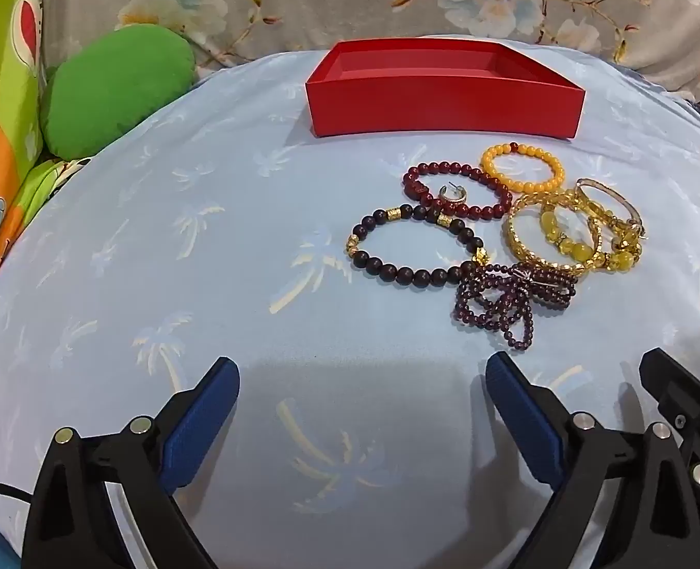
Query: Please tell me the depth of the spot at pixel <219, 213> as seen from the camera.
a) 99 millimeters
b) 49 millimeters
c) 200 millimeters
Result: c
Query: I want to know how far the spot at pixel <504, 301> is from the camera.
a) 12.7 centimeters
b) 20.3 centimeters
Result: a
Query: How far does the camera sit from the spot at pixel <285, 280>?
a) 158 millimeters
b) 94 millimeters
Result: a
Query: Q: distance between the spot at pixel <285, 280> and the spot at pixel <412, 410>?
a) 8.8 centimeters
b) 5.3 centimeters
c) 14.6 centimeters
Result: a
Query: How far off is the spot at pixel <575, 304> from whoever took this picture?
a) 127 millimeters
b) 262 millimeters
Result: a
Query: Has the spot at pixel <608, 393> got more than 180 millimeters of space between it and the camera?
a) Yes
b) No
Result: b
